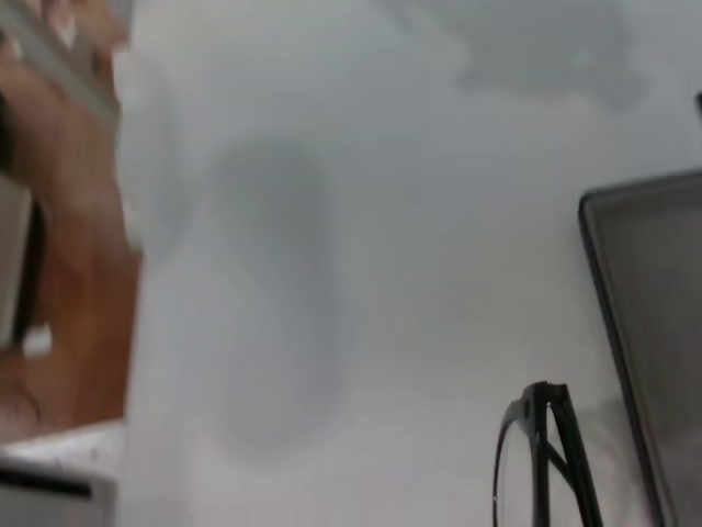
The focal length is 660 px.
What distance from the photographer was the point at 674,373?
0.271m

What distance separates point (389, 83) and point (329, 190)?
0.073 m

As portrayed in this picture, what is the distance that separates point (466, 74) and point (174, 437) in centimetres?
24.0

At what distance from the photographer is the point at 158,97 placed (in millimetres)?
406

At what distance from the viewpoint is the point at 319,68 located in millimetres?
388

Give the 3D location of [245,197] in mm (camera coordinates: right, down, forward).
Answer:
(-62, -37, 361)

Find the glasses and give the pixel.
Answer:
(545,462)

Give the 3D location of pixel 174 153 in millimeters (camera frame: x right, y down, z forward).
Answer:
(-106, -65, 385)

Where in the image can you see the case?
[647, 318]

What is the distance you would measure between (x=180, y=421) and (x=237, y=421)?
0.029m

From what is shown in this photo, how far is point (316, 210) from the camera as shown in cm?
34.9

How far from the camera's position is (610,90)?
1.113 feet

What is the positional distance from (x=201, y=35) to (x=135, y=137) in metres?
0.080

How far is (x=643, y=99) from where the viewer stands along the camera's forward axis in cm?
33.3

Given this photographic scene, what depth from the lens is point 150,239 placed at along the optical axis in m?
0.364

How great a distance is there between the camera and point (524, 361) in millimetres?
294
